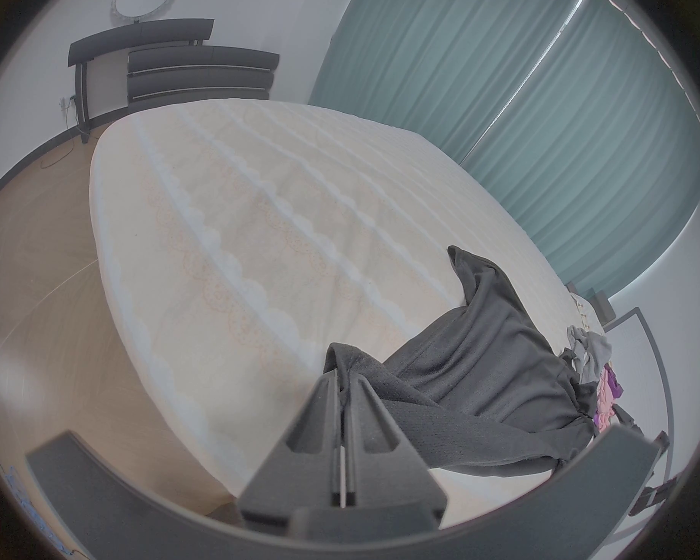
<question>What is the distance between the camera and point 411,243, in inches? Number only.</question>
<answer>9.3</answer>
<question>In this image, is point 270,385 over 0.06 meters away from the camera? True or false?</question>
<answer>True</answer>
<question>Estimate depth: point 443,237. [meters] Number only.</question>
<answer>0.288</answer>
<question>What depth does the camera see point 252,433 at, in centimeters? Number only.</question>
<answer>8.3</answer>
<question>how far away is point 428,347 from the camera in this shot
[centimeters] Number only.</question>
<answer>14.5</answer>
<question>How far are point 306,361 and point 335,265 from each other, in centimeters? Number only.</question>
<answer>8.2</answer>
